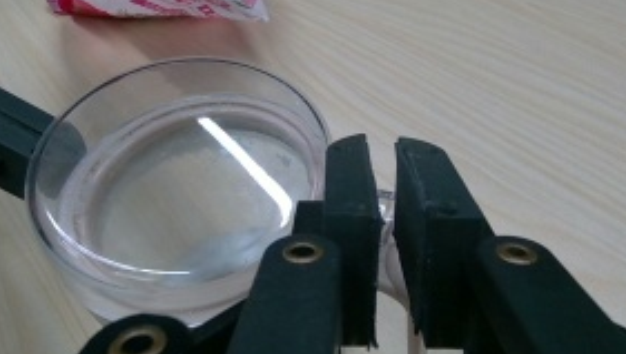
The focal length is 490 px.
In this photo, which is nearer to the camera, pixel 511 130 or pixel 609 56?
pixel 511 130

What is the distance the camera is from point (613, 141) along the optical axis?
0.26m

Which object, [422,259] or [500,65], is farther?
[500,65]

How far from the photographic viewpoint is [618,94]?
11.01 inches

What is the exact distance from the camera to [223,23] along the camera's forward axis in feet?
1.16

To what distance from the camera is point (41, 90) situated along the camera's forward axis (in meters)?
0.32

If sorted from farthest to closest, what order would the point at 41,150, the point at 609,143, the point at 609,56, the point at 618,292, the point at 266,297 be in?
1. the point at 609,56
2. the point at 609,143
3. the point at 618,292
4. the point at 41,150
5. the point at 266,297

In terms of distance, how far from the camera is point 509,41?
0.32m

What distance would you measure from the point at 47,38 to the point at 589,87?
373mm

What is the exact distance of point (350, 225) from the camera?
7.7 centimetres

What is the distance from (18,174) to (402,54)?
0.24 meters

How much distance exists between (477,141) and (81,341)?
0.21 meters

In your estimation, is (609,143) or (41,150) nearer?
(41,150)

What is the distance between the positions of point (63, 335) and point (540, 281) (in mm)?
208

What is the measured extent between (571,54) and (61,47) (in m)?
0.35

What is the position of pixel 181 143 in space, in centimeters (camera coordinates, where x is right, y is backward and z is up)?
(-3.9, -14.8, 1.0)

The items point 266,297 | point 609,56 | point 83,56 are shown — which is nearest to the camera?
point 266,297

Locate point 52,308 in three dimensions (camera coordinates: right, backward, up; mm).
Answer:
(-114, -221, -57)

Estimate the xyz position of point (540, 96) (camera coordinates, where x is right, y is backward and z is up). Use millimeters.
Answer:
(138, -283, 49)

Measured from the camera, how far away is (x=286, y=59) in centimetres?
32.3

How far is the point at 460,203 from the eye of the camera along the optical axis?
79 millimetres

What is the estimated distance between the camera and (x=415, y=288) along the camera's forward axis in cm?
8.2

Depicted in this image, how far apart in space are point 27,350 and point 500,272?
211mm
